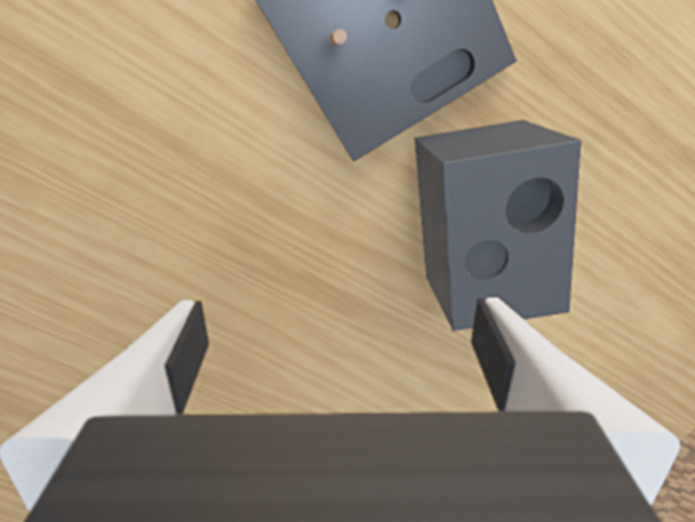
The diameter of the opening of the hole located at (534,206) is 3.1 centimeters.
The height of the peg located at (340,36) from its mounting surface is 4.8 centimeters.
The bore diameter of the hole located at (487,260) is 2.5 centimeters.
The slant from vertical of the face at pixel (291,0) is 90°.
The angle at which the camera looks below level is 64°.
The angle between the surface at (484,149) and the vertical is 2°.
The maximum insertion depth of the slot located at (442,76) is 1.0 centimeters.
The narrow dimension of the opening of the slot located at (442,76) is 1.8 centimeters.
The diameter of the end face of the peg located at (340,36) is 0.6 centimeters.
